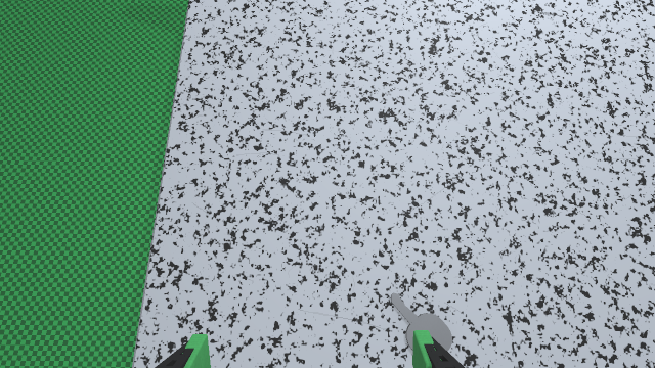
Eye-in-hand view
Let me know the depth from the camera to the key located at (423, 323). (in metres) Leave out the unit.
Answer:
0.230
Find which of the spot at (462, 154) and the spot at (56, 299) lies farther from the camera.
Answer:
spot at (56, 299)
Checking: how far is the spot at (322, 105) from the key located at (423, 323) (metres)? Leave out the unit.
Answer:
0.166
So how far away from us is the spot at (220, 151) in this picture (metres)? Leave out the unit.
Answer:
0.267
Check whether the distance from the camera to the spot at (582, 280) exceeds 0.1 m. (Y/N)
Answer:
Y.
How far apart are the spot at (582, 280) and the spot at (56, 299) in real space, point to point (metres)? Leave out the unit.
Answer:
0.975
